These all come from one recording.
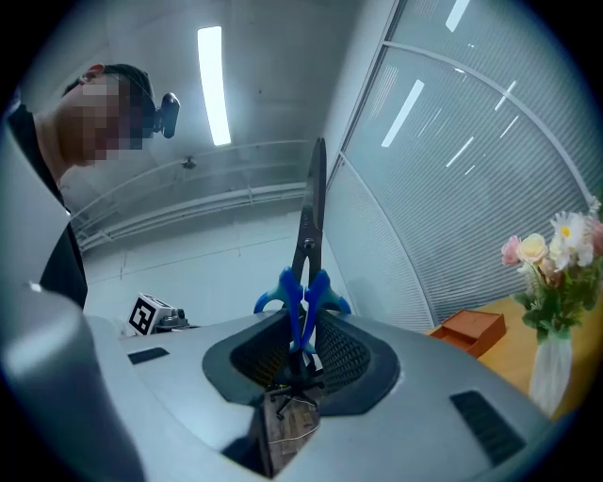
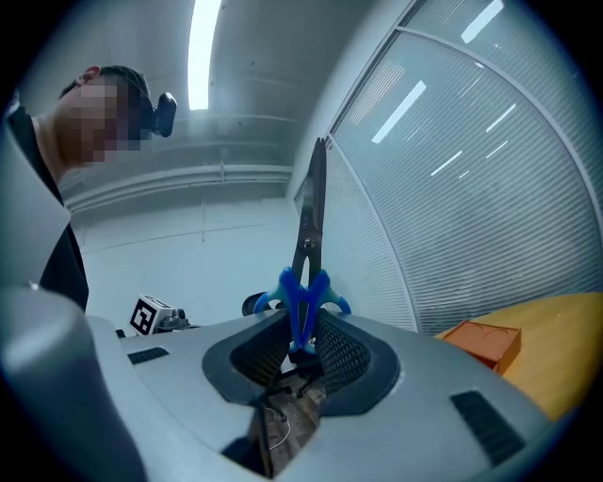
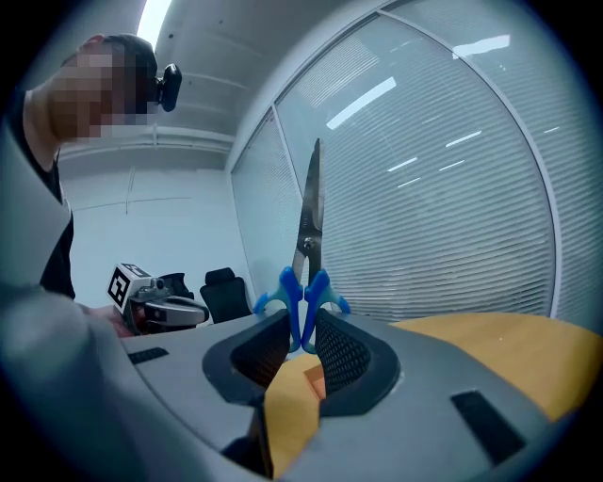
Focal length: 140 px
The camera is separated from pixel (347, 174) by 0.62 meters.
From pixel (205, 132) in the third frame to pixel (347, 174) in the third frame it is 1.73 meters.
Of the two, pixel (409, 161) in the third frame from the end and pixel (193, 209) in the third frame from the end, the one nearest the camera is pixel (409, 161) in the third frame from the end.
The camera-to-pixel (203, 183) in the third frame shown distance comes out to 1.57 meters.
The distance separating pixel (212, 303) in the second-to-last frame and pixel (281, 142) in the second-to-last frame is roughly 2.47 meters.
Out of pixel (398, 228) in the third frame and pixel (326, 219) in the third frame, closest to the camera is pixel (398, 228) in the third frame.
